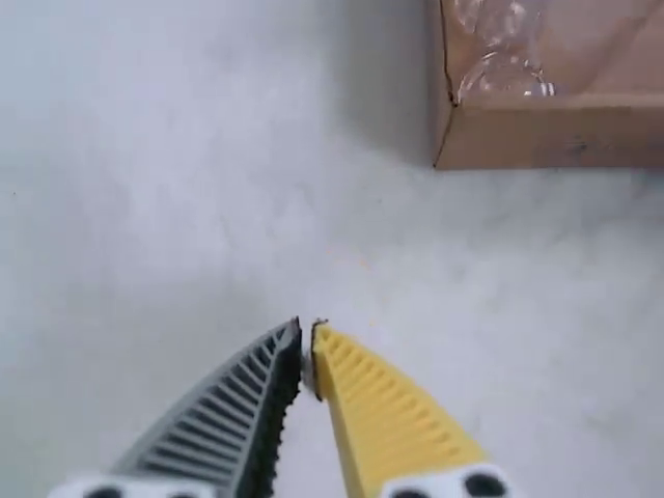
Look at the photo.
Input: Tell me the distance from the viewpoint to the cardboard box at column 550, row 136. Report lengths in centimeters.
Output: approx. 15.7 cm
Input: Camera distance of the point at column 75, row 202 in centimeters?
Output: approx. 18.9 cm
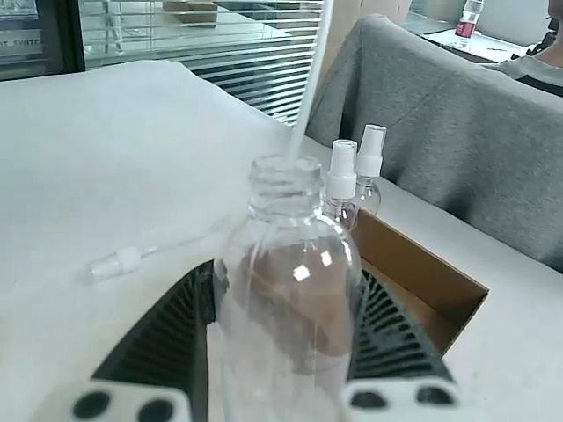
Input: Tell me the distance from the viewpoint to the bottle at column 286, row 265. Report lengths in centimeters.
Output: approx. 11.2 cm
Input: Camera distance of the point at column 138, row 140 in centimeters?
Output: approx. 52.1 cm
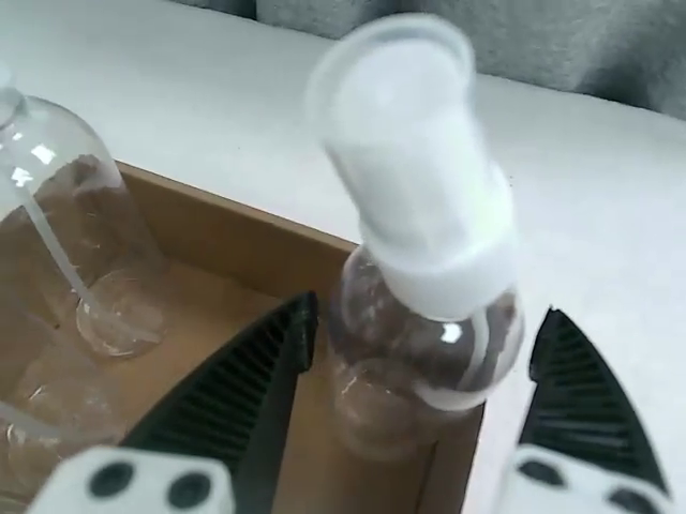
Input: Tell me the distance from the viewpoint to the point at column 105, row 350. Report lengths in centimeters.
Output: approx. 21.7 cm
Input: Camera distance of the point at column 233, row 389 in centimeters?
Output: approx. 9.9 cm
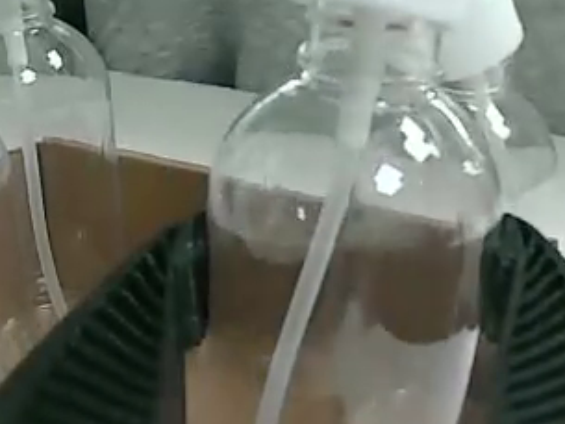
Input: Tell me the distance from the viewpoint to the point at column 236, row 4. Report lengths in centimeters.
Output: approx. 44.7 cm
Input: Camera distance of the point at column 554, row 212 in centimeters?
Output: approx. 37.2 cm
